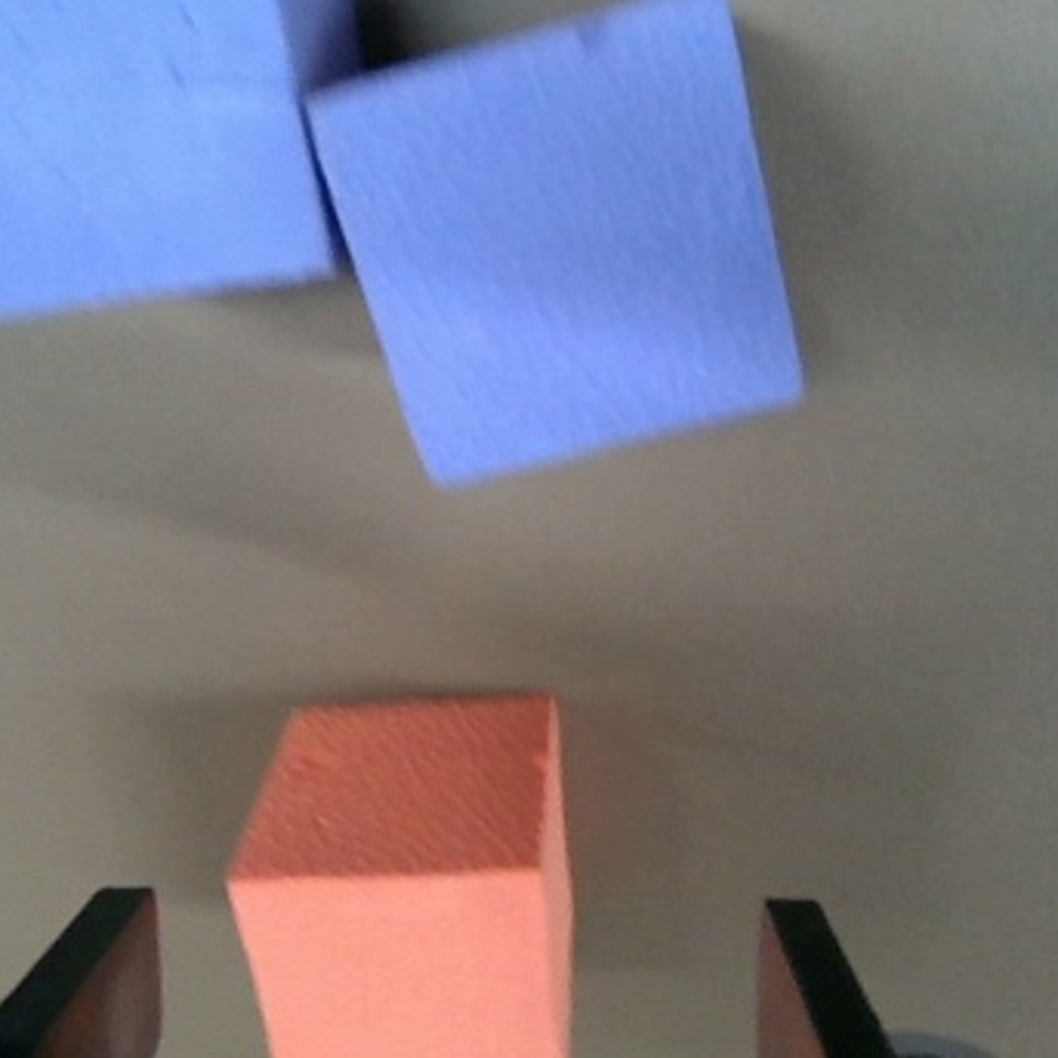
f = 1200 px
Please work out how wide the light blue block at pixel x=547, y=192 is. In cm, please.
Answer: about 5.8 cm
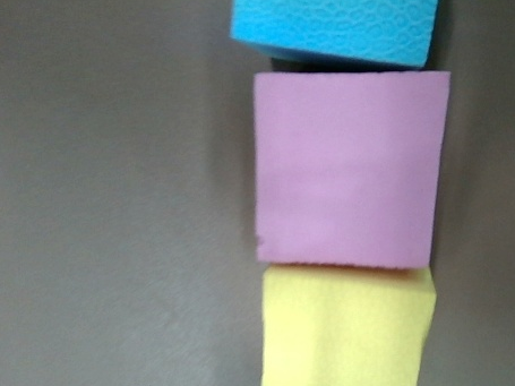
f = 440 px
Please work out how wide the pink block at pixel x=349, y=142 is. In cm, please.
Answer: about 5.8 cm
